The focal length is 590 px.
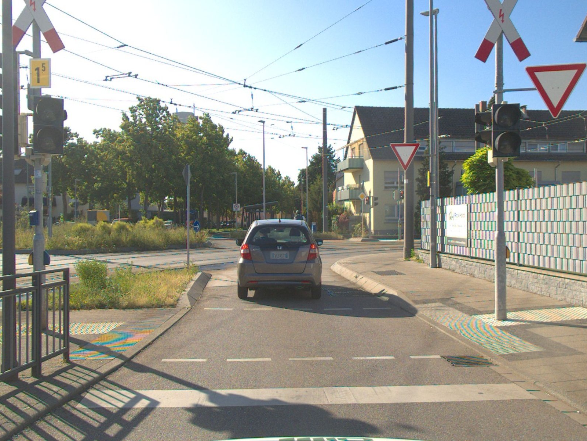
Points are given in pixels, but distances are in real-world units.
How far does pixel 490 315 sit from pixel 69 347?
615 cm

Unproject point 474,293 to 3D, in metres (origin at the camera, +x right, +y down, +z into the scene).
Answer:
(3.46, 1.33, 11.33)

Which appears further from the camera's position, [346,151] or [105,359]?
[346,151]

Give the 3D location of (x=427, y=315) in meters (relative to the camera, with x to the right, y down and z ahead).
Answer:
(2.17, 1.46, 9.58)

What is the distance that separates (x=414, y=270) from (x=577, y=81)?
26.3ft

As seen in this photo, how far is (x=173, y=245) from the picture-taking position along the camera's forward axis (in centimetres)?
2945

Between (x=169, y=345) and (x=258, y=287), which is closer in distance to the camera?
(x=169, y=345)

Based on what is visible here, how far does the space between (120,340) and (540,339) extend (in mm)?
5329

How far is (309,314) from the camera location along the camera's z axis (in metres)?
9.89

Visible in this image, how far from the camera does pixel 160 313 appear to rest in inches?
386

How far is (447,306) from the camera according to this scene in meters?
10.3

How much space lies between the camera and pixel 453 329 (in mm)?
8329

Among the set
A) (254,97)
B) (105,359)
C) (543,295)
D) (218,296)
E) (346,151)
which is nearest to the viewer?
(105,359)

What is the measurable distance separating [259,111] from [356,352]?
1799 cm

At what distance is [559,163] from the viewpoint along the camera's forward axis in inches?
2143

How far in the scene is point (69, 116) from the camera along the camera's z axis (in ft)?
28.2

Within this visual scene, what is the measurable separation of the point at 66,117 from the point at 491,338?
6.35m

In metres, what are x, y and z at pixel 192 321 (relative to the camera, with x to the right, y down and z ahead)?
(-1.55, 1.47, 9.11)

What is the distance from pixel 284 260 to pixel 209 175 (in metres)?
56.0

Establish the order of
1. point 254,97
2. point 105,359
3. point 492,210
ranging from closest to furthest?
point 105,359, point 492,210, point 254,97

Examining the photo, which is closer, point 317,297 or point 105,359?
point 105,359

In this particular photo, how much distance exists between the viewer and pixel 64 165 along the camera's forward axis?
6210cm

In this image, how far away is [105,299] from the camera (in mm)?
10765
